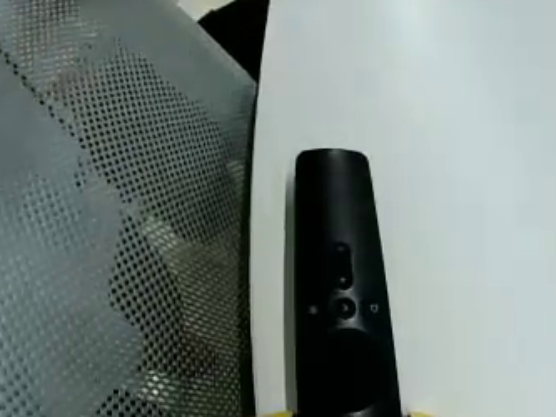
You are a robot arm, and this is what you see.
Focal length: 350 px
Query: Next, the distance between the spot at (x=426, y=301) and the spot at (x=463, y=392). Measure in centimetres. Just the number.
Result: 4.5
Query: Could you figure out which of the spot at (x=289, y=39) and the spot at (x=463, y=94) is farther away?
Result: spot at (x=289, y=39)
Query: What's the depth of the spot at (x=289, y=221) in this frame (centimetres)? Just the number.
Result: 18.5
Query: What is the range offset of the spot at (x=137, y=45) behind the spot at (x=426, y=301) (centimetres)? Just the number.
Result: 4.4
